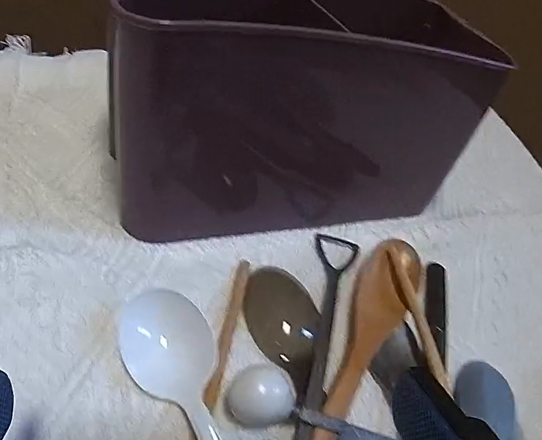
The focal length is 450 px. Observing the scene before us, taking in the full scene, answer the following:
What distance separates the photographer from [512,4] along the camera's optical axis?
590 mm

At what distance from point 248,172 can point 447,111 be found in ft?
0.320

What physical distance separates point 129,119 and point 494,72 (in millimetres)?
162

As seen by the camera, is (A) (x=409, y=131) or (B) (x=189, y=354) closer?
(B) (x=189, y=354)

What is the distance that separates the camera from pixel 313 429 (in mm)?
150

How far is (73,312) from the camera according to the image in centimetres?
16.3

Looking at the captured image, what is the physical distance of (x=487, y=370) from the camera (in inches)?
7.27

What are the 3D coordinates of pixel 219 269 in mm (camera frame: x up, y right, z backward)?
(-22, -23, -197)

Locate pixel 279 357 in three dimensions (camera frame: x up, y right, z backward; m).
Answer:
(-0.055, 0.004, -0.174)

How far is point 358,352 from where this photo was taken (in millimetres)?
176

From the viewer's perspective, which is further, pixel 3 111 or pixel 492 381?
pixel 3 111

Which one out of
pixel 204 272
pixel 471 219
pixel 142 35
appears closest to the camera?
pixel 142 35

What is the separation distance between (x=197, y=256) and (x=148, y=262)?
2.2 cm

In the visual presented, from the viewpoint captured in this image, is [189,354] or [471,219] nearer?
[189,354]

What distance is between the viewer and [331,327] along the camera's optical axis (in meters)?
0.187

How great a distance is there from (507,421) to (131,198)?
19.3 cm

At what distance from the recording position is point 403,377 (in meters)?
0.106

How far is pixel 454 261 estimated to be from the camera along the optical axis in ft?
0.790

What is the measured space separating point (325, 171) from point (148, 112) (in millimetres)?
84

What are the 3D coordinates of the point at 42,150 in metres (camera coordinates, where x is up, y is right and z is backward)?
(0.038, -0.121, -0.217)

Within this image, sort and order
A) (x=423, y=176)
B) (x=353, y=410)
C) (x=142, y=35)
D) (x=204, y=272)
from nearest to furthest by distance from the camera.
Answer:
1. (x=142, y=35)
2. (x=353, y=410)
3. (x=204, y=272)
4. (x=423, y=176)

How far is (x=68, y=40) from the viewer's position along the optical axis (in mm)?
778

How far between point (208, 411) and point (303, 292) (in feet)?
0.230
